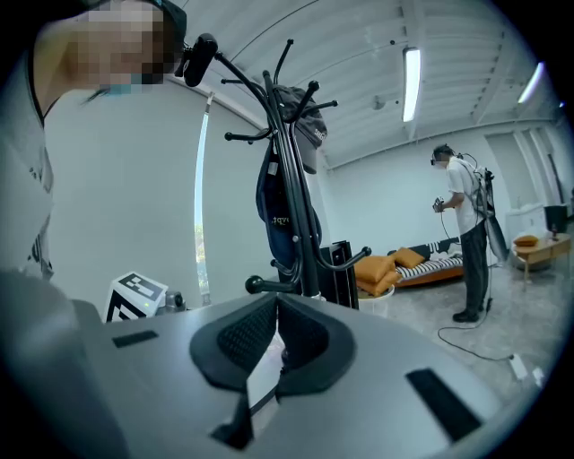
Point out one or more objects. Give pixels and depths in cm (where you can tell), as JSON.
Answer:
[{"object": "umbrella", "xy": [274, 211], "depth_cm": 27.2}, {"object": "person", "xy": [465, 234]}]

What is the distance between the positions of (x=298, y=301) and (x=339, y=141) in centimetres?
288.4

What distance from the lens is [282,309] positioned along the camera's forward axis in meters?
0.095

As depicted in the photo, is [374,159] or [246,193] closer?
[246,193]

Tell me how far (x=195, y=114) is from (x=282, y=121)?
1.078 meters

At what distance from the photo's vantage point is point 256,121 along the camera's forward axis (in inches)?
50.28

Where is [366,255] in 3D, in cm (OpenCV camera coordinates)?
(17.1, 5.5, 25.4)

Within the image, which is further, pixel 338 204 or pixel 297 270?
pixel 338 204

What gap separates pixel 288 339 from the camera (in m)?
0.085

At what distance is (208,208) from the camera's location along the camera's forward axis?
0.785 m

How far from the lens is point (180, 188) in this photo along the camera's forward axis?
66.2 cm

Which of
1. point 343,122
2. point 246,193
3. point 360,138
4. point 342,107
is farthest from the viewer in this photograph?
point 360,138

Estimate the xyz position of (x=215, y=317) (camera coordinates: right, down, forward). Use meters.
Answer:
(-0.039, 0.051, 0.064)

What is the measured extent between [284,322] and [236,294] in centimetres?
86.3

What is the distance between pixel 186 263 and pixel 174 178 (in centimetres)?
48.8

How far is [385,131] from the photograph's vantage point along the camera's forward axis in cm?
183.2

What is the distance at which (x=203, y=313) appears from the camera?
6.7 centimetres

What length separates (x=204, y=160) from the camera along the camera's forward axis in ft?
2.649
